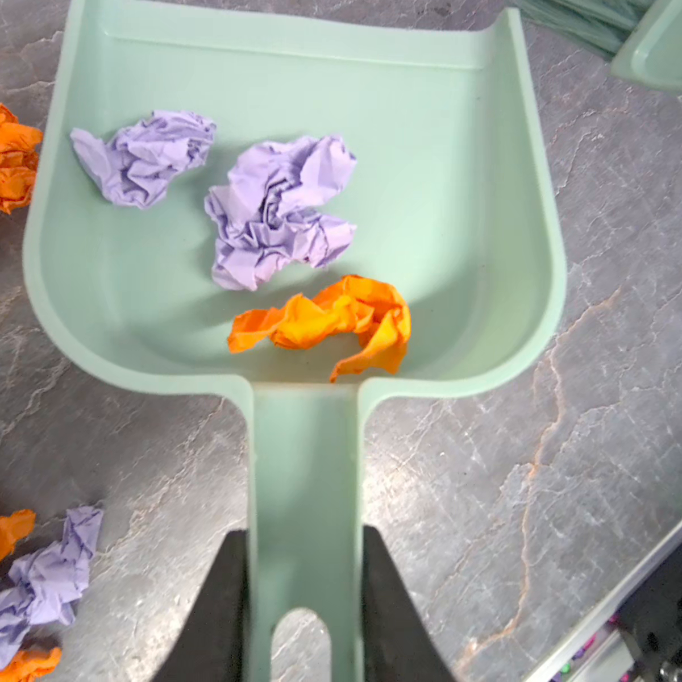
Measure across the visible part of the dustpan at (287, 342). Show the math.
Physical size ≈ 11.8 cm
Edge pixels: (51, 337), (542, 349)
Apparent size = √((542 − 51)² + (349 − 337)²) = 491 px
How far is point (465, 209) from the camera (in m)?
0.132
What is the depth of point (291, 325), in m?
0.111
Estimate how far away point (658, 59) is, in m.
0.143
